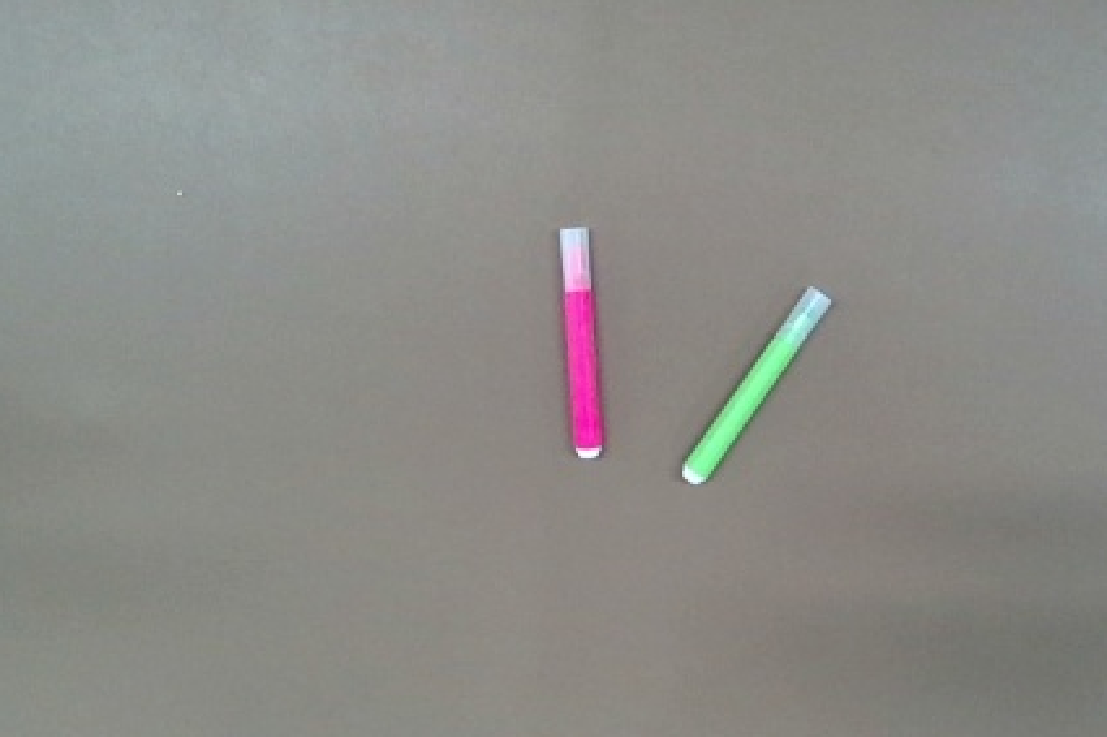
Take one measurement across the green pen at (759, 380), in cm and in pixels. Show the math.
Actual span ≈ 13.4 cm
Edge pixels: (687, 482), (822, 293)
Span in the image = √((822 − 687)² + (482 − 293)²) = 232 px
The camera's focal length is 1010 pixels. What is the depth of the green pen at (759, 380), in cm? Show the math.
Distance from the camera = focal length × actual span ÷ span in the image = 1010 × 13.4 ÷ 232 = 58.3 cm
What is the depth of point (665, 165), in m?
0.570
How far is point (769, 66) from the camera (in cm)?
56.1
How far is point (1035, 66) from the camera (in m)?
0.560
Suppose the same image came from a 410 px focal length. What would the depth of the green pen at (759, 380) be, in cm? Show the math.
Distance from the camera = focal length × actual span ÷ span in the image = 410 × 13.4 ÷ 232 = 23.7 cm
